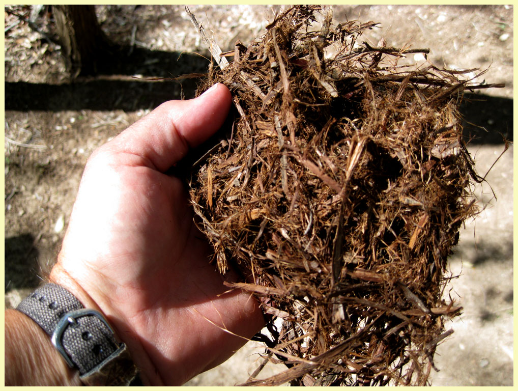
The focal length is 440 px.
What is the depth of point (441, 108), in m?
0.200
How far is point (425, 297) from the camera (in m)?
0.191
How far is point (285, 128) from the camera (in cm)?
19.3
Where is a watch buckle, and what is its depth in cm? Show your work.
Position in the image: (70, 321)
Edges: (54, 345), (97, 311)
Span in the image = sqrt((97 - 54)**2 + (345 - 311)**2) = 55 px
Actual span ~ 2.4 cm
Distance = focal length * actual span / span in the image = 440 * 2.4 / 55 = 19.2 cm
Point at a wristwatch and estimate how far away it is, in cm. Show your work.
Position in the image: (80, 336)
Edges: (33, 291), (128, 384)
Span in the image = sqrt((128 - 33)**2 + (384 - 291)**2) = 133 px
Actual span ~ 5.6 cm
Distance = focal length * actual span / span in the image = 440 * 5.6 / 133 = 18.5 cm
